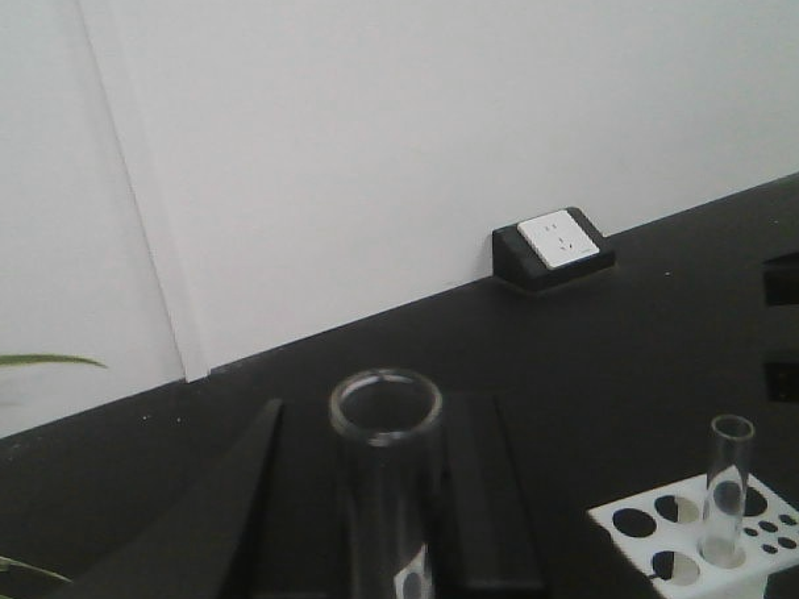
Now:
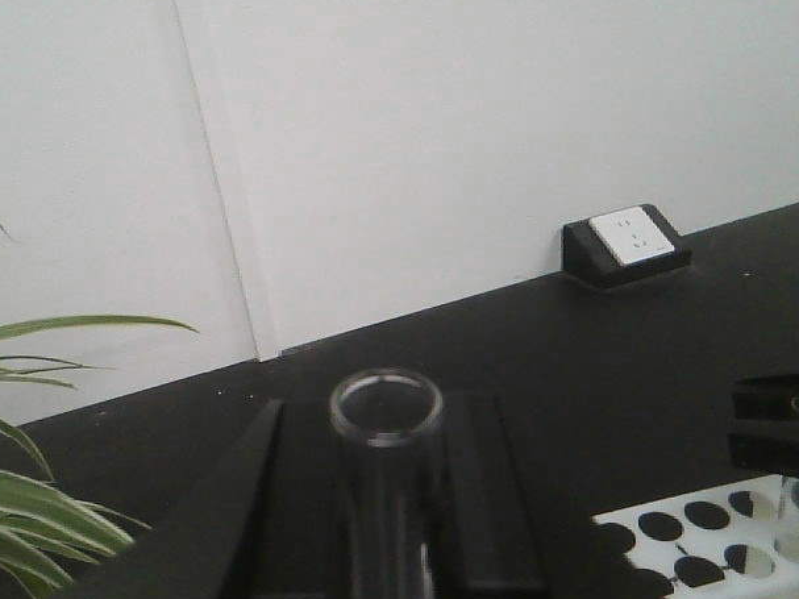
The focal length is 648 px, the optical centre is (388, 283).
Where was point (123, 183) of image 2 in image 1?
[29, 201]
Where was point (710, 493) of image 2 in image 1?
[637, 499]
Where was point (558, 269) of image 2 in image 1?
[489, 274]
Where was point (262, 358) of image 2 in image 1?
[189, 379]
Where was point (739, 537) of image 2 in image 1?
[665, 544]
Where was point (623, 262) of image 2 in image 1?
[551, 265]
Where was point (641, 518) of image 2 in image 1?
hidden
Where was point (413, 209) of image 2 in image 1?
[343, 220]
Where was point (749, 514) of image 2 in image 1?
[675, 519]
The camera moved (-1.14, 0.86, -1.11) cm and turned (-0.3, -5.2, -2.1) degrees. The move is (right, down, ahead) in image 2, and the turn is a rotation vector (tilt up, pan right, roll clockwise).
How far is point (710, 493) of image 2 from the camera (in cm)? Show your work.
Same point in image 1: (637, 499)
Lens distortion: small
With the camera's turn undone = (637, 499) rotated by (0.3, 5.2, 2.1) degrees = (698, 514)
Shift in y = 514 - 493 = 21 px
Pixels from centre = 514 - 283 = 231 px
Depth = (focal length · move down - pixels from centre · move ahead) / shift = (648 · 0.86 - 231 · (-1.11)) / 21 = (557.28 - (-256.41)) / 21 = 813.69 / 21 = 38.7 cm
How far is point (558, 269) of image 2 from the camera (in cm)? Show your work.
Same point in image 1: (489, 274)
Lens distortion: small
With the camera's turn undone = (489, 274) rotated by (0.3, 5.2, 2.1) degrees = (551, 275)
Shift in x = 551 - 558 = -7 px, too small to triangulate
Estimated depth ≈ 93.0 cm
